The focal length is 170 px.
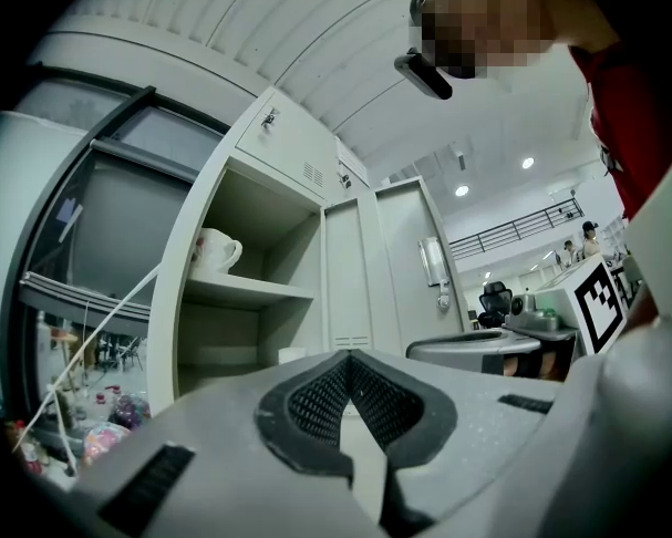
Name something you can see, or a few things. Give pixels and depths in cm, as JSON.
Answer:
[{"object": "white mug", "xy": [216, 249], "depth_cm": 27.5}]

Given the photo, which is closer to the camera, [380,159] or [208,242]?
[208,242]

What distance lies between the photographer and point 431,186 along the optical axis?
4336 mm

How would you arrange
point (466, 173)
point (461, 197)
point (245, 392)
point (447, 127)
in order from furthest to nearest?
point (461, 197)
point (466, 173)
point (447, 127)
point (245, 392)

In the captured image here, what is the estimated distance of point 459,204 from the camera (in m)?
4.73

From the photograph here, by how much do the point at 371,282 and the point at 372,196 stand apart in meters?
0.20

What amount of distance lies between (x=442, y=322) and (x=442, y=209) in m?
6.36

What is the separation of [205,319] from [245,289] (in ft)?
1.14

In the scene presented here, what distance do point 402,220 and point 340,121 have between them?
1765 mm

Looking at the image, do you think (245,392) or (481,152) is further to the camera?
(481,152)

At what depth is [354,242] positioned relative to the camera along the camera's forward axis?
0.36 m

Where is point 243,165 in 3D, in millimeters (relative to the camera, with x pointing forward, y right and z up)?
(282, -188, 207)

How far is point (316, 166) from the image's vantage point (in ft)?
1.49

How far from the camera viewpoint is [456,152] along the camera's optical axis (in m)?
3.14

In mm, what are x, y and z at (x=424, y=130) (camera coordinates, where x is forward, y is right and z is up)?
(1315, 910, 1464)

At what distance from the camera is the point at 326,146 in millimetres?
539

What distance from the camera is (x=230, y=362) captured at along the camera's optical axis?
48.1 cm

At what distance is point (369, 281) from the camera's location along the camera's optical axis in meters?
0.31
